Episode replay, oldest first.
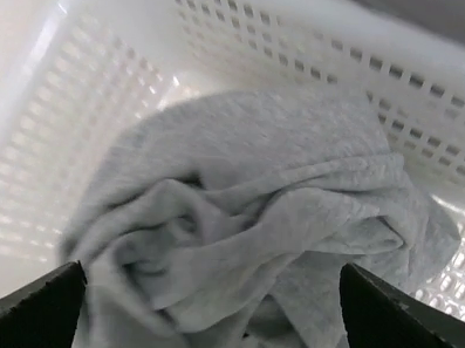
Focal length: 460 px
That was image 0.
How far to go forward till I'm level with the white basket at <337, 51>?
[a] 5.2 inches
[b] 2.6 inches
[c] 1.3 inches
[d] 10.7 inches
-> [a] 5.2 inches
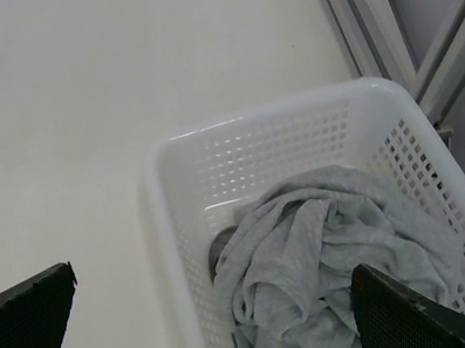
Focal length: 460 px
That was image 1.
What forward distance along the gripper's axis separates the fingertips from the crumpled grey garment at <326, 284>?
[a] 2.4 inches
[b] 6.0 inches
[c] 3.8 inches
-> [c] 3.8 inches
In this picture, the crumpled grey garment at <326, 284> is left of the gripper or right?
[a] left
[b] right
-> [b] right
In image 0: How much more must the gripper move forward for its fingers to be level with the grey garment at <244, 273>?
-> 0.3 inches
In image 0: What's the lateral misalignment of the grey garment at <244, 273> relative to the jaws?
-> 0.5 inches right
